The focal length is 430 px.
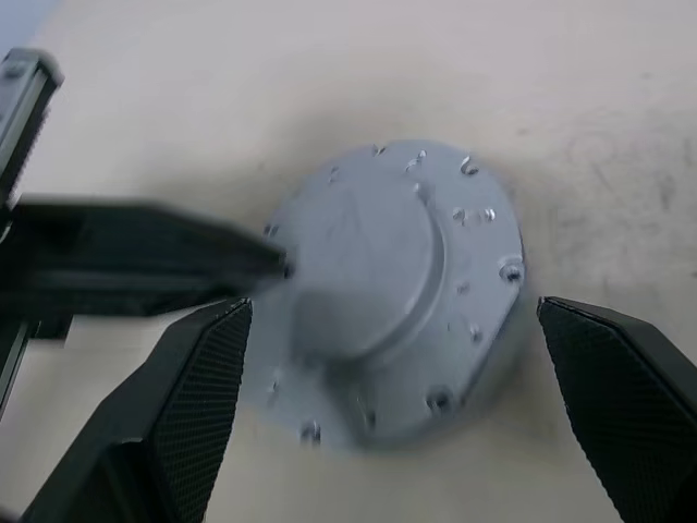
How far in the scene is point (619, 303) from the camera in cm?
11.9

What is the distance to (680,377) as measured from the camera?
0.208 feet

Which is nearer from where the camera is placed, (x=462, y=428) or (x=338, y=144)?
(x=462, y=428)

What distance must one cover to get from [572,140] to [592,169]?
0.014 metres

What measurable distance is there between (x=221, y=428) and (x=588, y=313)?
7.4cm

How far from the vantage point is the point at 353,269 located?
0.408 feet

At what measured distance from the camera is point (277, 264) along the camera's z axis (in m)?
0.124

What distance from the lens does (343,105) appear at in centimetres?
20.8

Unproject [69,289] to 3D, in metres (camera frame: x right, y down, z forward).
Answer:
(-0.071, 0.007, 0.109)

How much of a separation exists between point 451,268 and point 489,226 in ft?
0.052

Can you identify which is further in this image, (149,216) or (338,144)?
(338,144)

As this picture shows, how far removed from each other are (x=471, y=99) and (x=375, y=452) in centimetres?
13.8

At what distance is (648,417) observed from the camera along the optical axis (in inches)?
2.54

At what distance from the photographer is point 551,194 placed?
14.1 centimetres

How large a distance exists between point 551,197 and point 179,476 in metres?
0.132

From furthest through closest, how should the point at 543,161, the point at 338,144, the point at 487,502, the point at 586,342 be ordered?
the point at 338,144 > the point at 543,161 > the point at 487,502 > the point at 586,342

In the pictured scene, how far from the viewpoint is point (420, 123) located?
0.594 ft

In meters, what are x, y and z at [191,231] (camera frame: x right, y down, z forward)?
(-0.043, -0.009, 0.119)

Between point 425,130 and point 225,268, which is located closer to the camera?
point 225,268

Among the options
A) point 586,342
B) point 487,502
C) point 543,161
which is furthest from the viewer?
point 543,161

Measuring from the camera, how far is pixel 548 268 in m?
0.131

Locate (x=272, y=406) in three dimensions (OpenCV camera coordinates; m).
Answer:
(-0.021, 0.041, 0.122)

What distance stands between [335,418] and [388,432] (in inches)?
0.60
